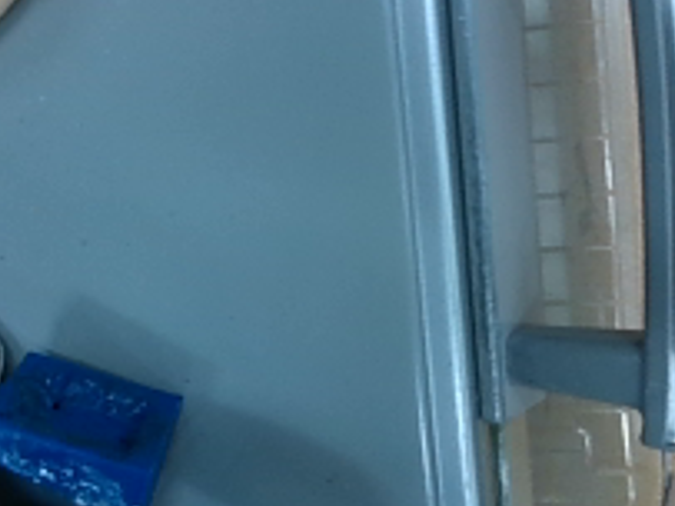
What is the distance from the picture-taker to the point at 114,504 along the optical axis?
0.223m

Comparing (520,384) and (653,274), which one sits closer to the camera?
(653,274)

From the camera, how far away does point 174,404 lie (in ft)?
0.837

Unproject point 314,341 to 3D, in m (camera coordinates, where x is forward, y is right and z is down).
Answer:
(0.245, -0.006, 0.021)

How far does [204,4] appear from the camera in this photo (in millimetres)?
238

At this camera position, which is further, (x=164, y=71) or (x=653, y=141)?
(x=164, y=71)

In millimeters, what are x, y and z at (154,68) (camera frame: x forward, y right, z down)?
(245, -44, -45)

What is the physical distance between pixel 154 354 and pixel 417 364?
68 mm

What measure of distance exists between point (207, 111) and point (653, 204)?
0.105 metres

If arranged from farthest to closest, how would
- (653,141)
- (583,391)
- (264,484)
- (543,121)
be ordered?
1. (543,121)
2. (264,484)
3. (583,391)
4. (653,141)

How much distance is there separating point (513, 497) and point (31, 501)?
0.372ft

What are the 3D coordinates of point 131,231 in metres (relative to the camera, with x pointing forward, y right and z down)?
(0.255, -0.052, -0.005)

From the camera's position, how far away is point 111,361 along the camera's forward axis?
26.4 centimetres

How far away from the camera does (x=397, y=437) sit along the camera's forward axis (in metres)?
0.242

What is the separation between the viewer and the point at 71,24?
9.84 inches

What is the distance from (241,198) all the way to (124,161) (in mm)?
32

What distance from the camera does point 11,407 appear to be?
230mm

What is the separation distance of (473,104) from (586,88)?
117mm

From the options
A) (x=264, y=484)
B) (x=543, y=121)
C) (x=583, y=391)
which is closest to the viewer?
(x=583, y=391)

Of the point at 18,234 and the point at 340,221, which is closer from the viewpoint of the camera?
the point at 340,221

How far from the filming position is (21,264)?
268 mm

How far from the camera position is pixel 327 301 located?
0.242m
